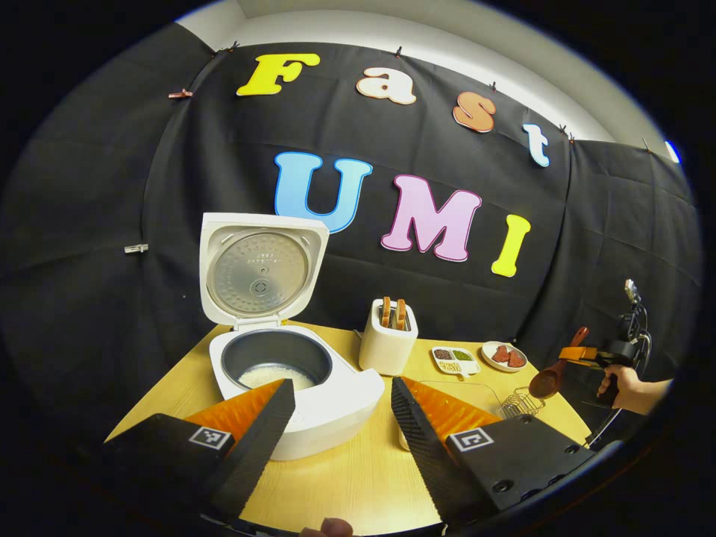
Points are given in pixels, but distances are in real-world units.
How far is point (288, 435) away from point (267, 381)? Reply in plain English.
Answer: The distance from point (288, 435) to point (267, 381) is 212 millimetres.
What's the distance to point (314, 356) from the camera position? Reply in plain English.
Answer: Point (314, 356) lies at roughly 441 millimetres from the camera.
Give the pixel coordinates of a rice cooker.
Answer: (300, 382)
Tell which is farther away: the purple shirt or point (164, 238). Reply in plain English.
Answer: This photo doesn't show any purple shirt.
